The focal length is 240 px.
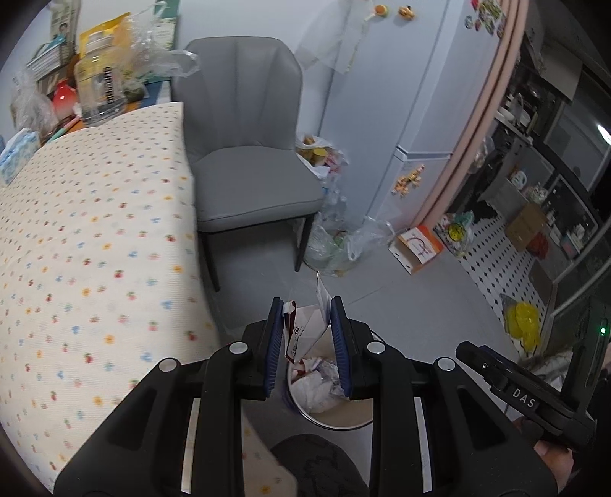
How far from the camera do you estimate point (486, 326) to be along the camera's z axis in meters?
1.038

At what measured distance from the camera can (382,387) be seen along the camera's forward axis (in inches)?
2.25

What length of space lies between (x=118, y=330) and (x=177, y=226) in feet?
0.356

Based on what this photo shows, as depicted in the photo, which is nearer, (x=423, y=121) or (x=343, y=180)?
(x=423, y=121)

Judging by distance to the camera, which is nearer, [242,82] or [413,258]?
[242,82]

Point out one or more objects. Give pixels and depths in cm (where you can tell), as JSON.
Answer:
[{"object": "grey chair", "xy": [244, 176], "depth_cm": 73.4}, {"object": "round cream trash bin", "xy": [344, 417], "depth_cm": 45.4}, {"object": "dotted cloth", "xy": [96, 229]}, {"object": "fridge", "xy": [401, 96], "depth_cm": 67.9}, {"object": "white paper wrapper", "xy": [306, 333]}]

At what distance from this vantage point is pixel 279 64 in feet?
2.238

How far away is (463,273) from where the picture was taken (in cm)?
127.3

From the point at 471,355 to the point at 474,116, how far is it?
3.736 ft

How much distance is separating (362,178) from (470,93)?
0.666 metres

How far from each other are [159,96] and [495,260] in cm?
224.2

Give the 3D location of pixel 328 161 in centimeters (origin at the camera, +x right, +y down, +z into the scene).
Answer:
(11.1, -40.2, 108.4)

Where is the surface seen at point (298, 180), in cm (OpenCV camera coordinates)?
(-2.1, -21.6, 76.9)

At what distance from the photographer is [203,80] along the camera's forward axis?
0.618 m

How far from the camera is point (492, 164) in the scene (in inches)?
47.43

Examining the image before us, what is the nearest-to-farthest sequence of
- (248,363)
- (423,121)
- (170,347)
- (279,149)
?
(248,363)
(170,347)
(423,121)
(279,149)

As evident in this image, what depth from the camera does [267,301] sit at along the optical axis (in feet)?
3.105

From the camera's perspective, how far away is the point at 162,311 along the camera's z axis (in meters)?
0.138
